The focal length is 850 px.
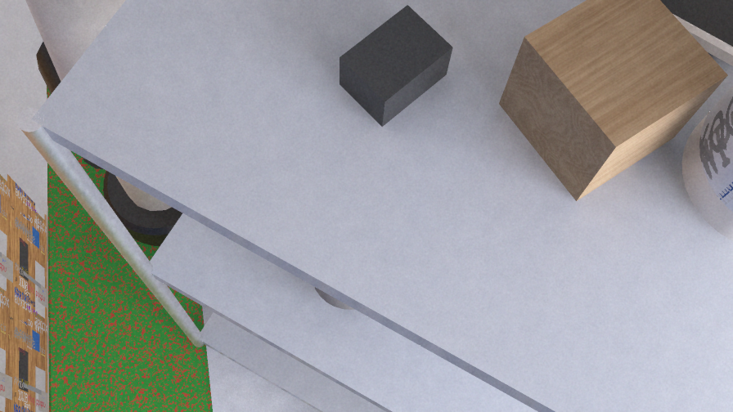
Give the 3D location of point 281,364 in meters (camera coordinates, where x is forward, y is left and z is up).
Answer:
(0.610, 0.061, -0.115)

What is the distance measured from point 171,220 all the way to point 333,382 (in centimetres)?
16.8

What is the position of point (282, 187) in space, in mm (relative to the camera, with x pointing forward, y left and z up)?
(278, 28, 6)

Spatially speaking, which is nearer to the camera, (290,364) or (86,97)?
(86,97)

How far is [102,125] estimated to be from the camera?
28.4 centimetres

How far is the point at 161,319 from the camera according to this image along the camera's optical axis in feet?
2.078

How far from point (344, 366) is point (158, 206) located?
24.4 centimetres

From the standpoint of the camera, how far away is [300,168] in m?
0.281

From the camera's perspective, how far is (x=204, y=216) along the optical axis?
27.4cm

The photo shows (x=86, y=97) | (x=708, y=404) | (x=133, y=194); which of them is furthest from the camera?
(x=133, y=194)

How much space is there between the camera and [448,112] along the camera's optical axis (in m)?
0.290

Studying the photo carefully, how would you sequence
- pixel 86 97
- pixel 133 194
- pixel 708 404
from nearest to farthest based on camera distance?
pixel 708 404
pixel 86 97
pixel 133 194

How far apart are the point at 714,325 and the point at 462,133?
10.1cm

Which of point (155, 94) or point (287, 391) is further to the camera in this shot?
point (287, 391)

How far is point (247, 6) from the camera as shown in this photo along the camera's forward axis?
0.991ft

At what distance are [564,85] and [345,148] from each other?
0.250ft

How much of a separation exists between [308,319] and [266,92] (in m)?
0.182

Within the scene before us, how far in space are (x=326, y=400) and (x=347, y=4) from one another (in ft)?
1.202

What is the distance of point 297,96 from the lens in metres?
0.290

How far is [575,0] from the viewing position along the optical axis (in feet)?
1.008

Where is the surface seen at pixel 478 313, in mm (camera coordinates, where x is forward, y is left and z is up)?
(265, -35, -34)

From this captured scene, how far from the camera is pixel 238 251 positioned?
1.492 ft
